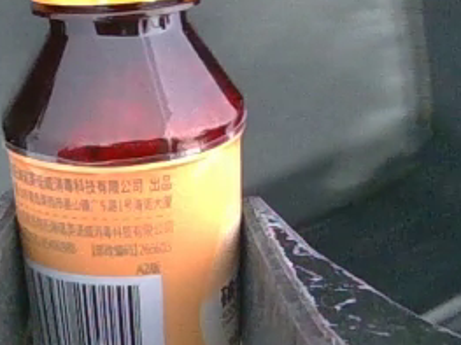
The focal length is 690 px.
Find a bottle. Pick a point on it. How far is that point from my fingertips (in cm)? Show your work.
Where the fingertips would meet: at (140, 207), depth ≈ 14.9 cm
Bottle: at (125, 116), depth ≈ 10.7 cm
Forward = object depth - fingertip depth = 10.7 - 14.9 = -4.2 cm
Right of the fingertips ≈ -0.1 cm
Down from the fingertips ≈ -1.9 cm
Total distance = √(forward² + right² + down²) = √((-4.2)² + (-0.1)² + (-1.9)²) = 4.6 cm
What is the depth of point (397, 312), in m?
0.09
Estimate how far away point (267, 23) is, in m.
0.25
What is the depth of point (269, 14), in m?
0.25
